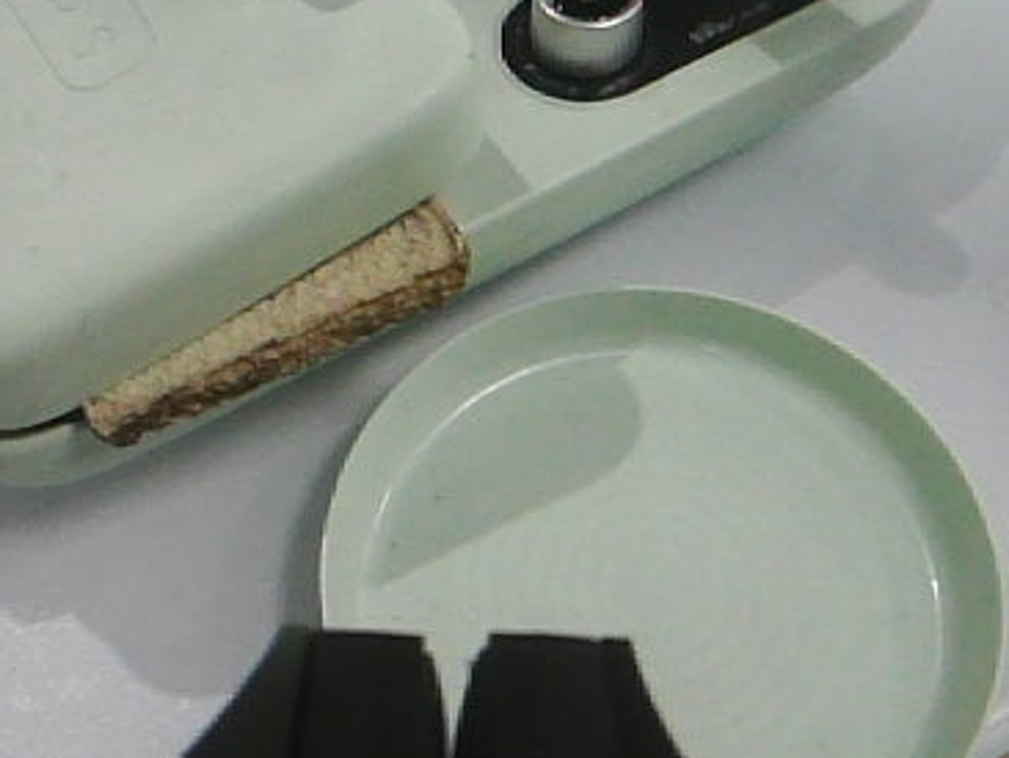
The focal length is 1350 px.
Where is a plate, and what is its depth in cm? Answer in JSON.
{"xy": [668, 469], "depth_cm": 40.1}
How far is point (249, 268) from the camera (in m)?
0.337
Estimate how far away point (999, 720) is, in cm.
36.6
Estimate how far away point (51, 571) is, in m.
0.394
